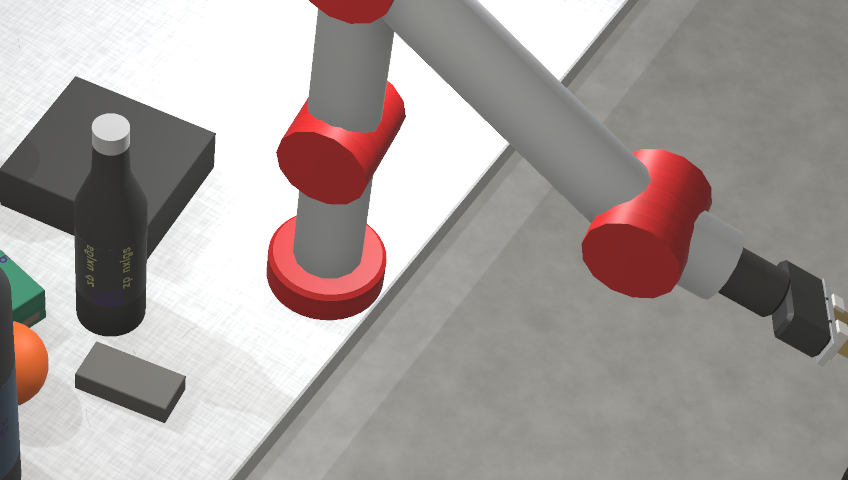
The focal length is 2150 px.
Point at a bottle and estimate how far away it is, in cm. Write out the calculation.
Location: (110, 235)
Opposite edges: (74, 225), (147, 225)
Apparent size = 147 - 74 = 73 px
Real size ~ 5.9 cm
Depth = focal length * real size / apparent size = 2150 * 5.9 / 73 = 173.8 cm
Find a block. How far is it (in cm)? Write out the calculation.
Location: (130, 382)
Opposite edges: (82, 363), (177, 400)
Apparent size = sqrt((177 - 82)**2 + (400 - 363)**2) = 102 px
Real size ~ 8.7 cm
Depth = focal length * real size / apparent size = 2150 * 8.7 / 102 = 183.4 cm
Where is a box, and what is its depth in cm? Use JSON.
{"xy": [66, 159], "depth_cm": 191.2}
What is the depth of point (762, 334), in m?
3.14
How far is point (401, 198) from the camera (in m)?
1.99
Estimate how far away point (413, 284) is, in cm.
313.2
